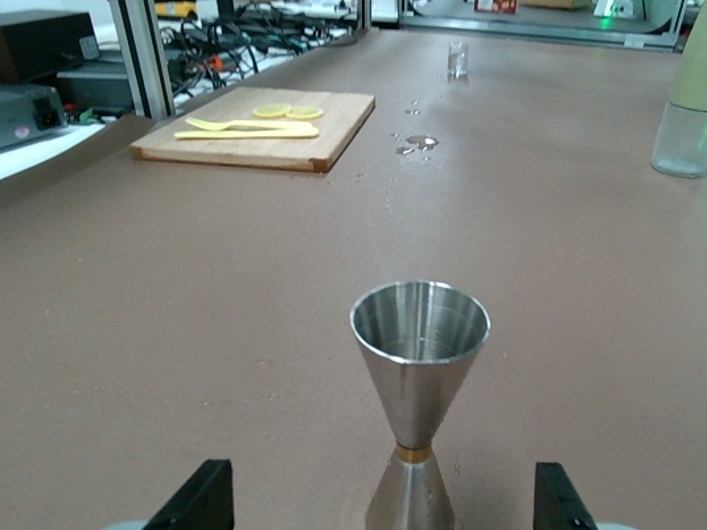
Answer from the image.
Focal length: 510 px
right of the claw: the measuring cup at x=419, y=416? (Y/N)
Y

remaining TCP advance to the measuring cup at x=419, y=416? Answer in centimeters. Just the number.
1.8

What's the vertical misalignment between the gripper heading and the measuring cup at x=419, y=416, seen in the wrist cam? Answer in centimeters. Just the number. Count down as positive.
-1.2

